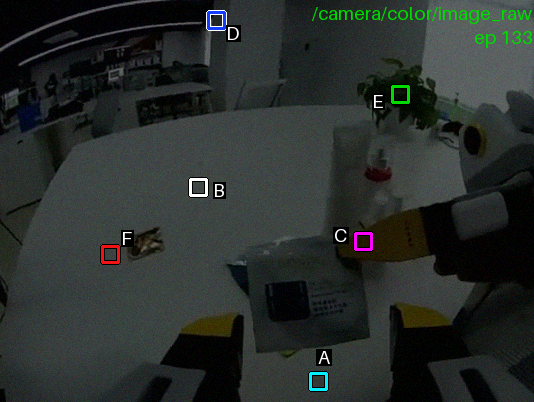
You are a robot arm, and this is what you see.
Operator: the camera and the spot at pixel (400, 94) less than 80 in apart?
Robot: Yes
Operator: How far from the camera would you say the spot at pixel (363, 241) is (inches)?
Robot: 4.8 in
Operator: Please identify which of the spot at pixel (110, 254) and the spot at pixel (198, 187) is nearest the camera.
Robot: The spot at pixel (110, 254)
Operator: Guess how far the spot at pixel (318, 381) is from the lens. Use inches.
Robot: 7.5 in
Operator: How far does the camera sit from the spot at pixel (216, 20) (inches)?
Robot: 98.8 in
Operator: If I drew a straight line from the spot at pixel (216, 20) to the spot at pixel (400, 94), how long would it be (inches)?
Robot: 112.2 in
